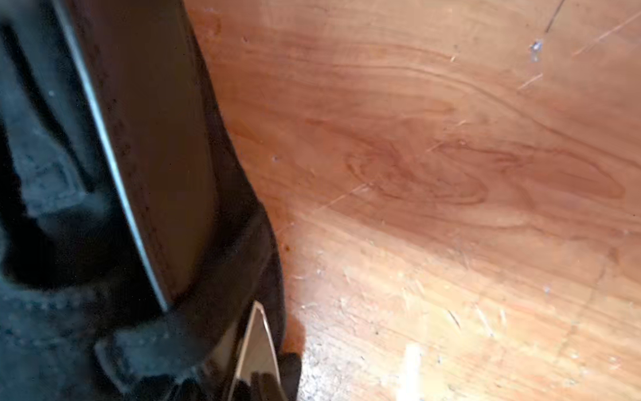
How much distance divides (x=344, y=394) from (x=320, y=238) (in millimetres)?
58

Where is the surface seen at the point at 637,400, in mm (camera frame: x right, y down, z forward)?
(98, 59, 153)

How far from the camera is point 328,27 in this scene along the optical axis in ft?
0.443

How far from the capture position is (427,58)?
136mm

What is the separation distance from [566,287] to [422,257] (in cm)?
4.4

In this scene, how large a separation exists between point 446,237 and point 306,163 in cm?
5.3

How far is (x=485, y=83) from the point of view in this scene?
138mm

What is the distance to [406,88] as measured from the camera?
0.138 meters

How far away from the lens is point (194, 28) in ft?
0.442

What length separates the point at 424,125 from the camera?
0.140 m

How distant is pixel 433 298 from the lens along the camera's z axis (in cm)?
15.0

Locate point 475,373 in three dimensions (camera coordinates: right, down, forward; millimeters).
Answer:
(51, 56, 154)

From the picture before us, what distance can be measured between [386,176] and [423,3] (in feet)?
0.177

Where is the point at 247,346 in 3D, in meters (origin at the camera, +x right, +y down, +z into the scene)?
(-0.018, 0.033, 0.094)

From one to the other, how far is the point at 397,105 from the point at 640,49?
67 mm

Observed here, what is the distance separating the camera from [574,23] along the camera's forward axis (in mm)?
135

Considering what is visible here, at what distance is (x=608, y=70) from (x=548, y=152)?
26 millimetres

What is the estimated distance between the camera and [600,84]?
137 mm
